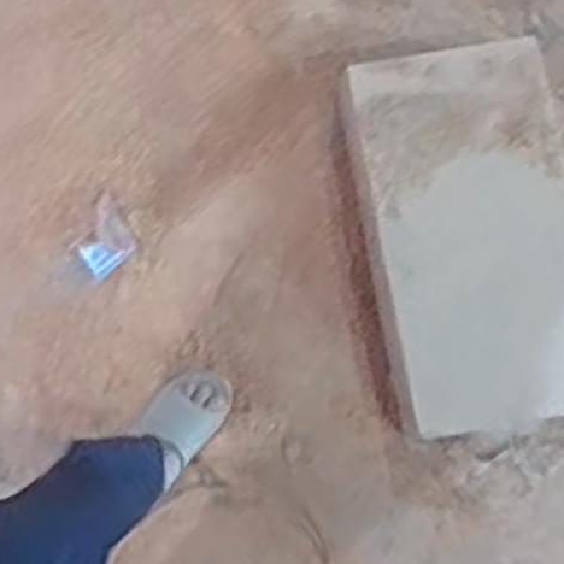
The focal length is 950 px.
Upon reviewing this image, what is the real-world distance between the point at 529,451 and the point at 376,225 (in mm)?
412

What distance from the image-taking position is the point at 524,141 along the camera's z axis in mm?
1357

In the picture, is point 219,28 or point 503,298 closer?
point 503,298

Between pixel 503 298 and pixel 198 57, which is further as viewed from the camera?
pixel 198 57

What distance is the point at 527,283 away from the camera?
52.75 inches

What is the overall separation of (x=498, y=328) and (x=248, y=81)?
52.9 cm

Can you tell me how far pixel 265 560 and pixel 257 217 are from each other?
500 mm

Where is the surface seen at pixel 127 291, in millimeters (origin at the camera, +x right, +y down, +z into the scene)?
(-231, 13, 1409)

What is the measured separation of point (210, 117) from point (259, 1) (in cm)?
21.4

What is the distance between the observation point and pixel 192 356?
140.6 centimetres

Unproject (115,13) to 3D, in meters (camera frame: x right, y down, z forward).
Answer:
(-0.266, -0.428, 1.482)

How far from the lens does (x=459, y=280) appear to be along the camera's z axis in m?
1.342

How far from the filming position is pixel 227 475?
1.390 m

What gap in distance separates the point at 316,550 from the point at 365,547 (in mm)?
70

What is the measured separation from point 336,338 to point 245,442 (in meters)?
0.203

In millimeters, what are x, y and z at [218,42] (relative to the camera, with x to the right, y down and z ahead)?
(-100, -379, 1482)

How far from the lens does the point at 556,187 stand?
1.352 meters

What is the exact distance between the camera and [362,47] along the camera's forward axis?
4.869ft

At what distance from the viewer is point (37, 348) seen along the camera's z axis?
1391 mm

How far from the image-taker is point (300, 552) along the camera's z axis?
1.392 metres
